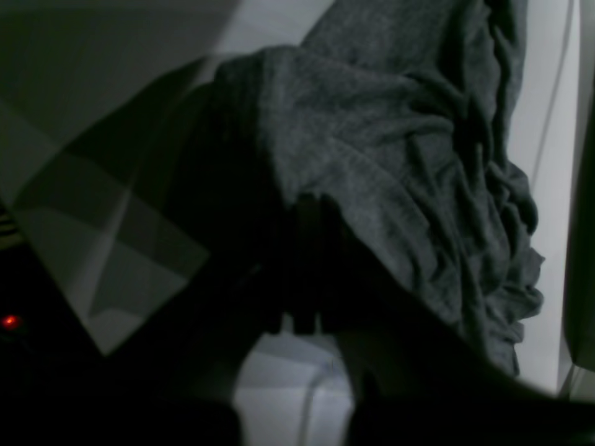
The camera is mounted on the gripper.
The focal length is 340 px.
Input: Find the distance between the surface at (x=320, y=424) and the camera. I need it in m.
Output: Looks like 0.223 m.
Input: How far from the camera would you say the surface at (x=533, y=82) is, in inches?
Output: 15.1 in.
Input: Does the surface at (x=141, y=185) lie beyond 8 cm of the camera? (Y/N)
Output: Y
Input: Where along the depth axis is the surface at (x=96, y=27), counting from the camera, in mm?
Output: Maybe 119 mm.
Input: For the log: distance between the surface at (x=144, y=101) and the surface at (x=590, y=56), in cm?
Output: 67.9 cm or so.
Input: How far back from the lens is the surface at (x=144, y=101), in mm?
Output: Depth: 131 mm.
